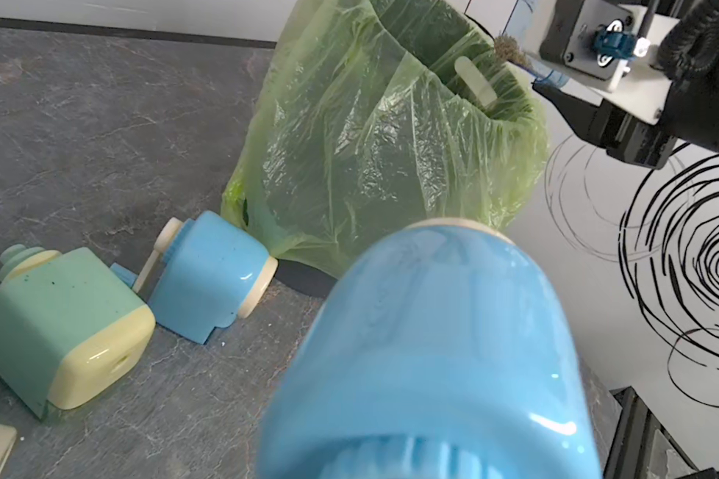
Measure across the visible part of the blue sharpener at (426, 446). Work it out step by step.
Physical size ≈ 5.1 cm
Endpoints: (259, 446), (595, 446)
Size in pixels = 595 - 259 = 336 px
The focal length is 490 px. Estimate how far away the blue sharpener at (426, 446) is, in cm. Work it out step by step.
Depth = focal length × physical size / size in pixels = 490 × 5.1 / 336 = 7.4 cm
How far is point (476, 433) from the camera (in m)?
0.069
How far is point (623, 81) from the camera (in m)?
0.268
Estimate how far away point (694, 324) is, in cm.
71.8
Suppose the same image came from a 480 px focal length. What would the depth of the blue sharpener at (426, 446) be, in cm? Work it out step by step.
Depth = focal length × physical size / size in pixels = 480 × 5.1 / 336 = 7.3 cm
